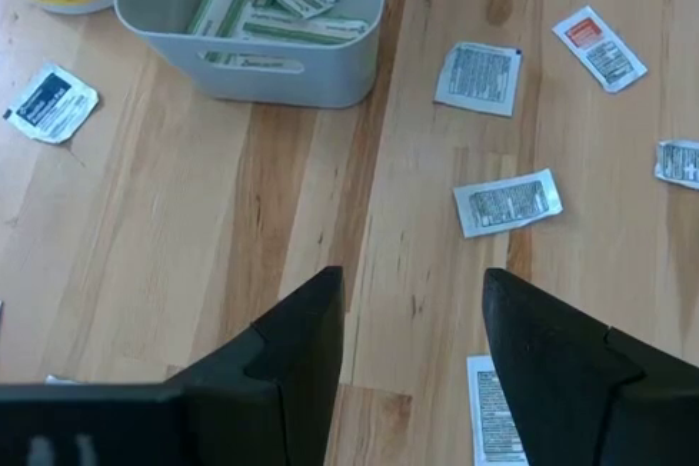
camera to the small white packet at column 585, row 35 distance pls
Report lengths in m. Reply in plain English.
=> The depth is 0.312m.
